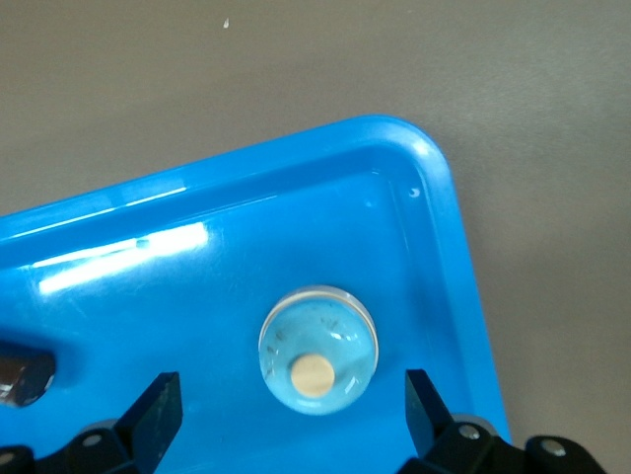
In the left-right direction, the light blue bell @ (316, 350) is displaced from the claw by 11 mm to the right.
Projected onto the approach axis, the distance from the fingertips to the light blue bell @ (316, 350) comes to 16 mm.
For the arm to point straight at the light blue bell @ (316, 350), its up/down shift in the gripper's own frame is 6 mm up.
